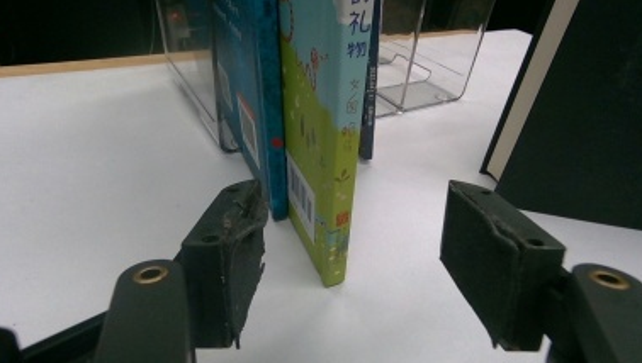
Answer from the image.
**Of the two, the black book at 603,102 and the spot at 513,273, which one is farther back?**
the black book at 603,102

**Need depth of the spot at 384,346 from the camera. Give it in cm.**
16.3 cm

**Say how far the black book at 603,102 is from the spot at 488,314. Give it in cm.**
18.4 cm

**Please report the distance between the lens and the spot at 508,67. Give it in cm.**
48.1 cm

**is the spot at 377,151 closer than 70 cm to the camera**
yep

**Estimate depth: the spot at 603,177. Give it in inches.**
8.9 in

